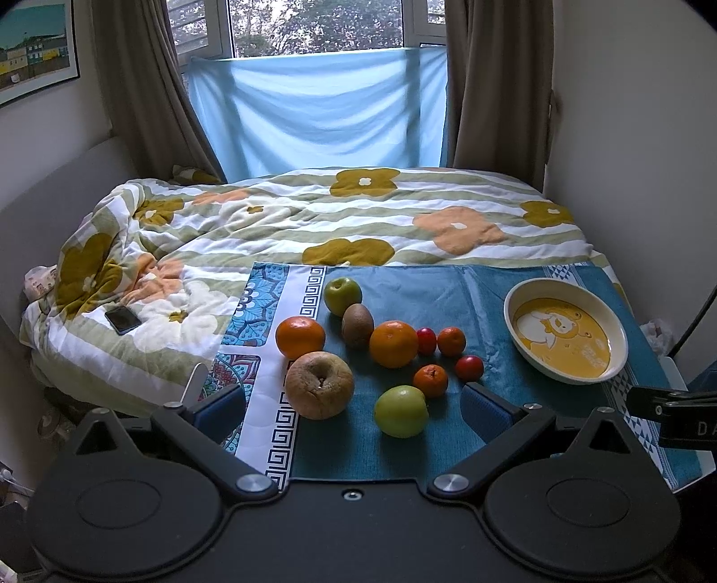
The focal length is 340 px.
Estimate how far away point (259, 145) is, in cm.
158.1
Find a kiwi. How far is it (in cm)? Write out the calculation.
Position in the image: (357, 324)
Endpoints: (357, 303), (357, 348)
Apparent size = 348 - 303 = 45 px
Physical size ≈ 5.8 cm
Depth = focal length * physical size / apparent size = 340 * 5.8 / 45 = 43.8 cm
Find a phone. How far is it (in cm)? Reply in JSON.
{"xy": [120, 316], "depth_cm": 79.2}
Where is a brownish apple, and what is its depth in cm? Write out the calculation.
Position in the image: (319, 381)
Endpoints: (285, 392), (353, 378)
Apparent size = sqrt((353 - 285)^2 + (392 - 378)^2) = 69 px
Physical size ≈ 7.1 cm
Depth = focal length * physical size / apparent size = 340 * 7.1 / 69 = 35.0 cm
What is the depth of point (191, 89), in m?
1.331
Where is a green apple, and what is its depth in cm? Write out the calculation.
Position in the image: (399, 411)
Endpoints: (374, 417), (426, 406)
Apparent size = sqrt((426 - 374)^2 + (417 - 406)^2) = 53 px
Physical size ≈ 5.3 cm
Depth = focal length * physical size / apparent size = 340 * 5.3 / 53 = 34.0 cm
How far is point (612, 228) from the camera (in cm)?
95.3
